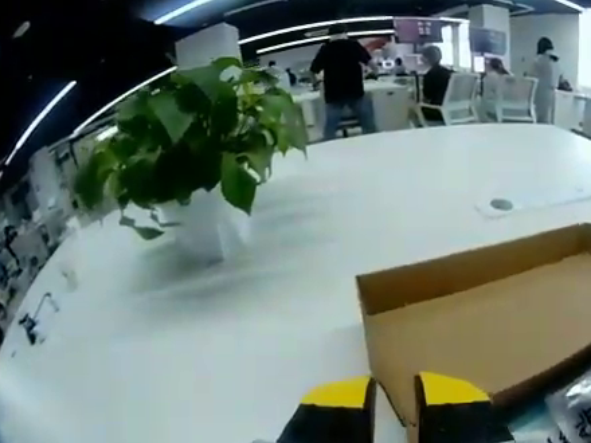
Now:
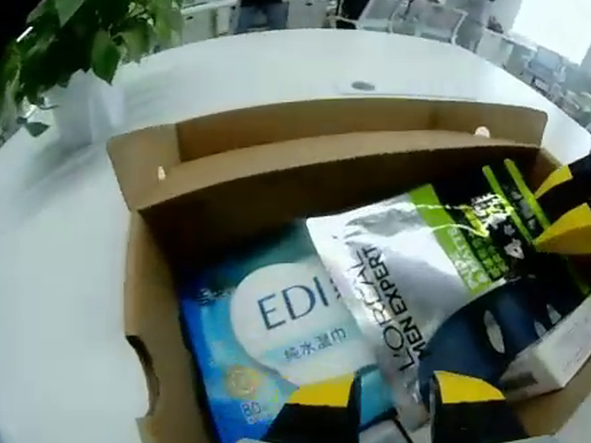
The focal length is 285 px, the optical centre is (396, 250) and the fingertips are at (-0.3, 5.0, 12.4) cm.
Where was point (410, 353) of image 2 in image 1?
out of view
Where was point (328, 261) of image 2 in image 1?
[561, 423]
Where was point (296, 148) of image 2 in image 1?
[487, 299]
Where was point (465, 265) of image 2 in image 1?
out of view
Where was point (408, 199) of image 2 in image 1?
out of view
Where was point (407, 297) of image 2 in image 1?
out of view
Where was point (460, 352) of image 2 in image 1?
out of view
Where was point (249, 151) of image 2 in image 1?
[444, 302]
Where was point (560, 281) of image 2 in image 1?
out of view
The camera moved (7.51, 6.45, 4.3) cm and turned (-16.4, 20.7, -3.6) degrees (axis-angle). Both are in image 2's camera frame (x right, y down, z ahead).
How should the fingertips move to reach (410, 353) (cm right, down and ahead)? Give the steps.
In image 1: out of view, so can't triangulate
Depth ≈ 13.0 cm
Right of the camera ≈ 0.7 cm
Down from the camera ≈ 5.0 cm
Offset = (right, down, depth) - fingertips = (0.7, 5.0, 13.0) - (-0.3, 5.0, 12.4) = (1.0, 0.0, 0.6) cm
If I closed now, would that point be between the fingertips? maybe
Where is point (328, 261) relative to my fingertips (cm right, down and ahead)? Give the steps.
In image 1: (561, 423)
Lens distortion: too large to triangulate
Depth ≈ 14.3 cm
Right of the camera = (x - centre x) · depth / focal length = (328 - 396) · 14.3 / 285 = -3.4 cm
Down from the camera = (y - centre y) · depth / focal length = (261 - 250) · 14.3 / 285 = 0.6 cm
Offset = (right, down, depth) - fingertips = (-3.4, 0.6, 14.3) - (-0.3, 5.0, 12.4) = (-3.1, -4.4, 1.9) cm
If I closed now, would that point be between the fingertips? no
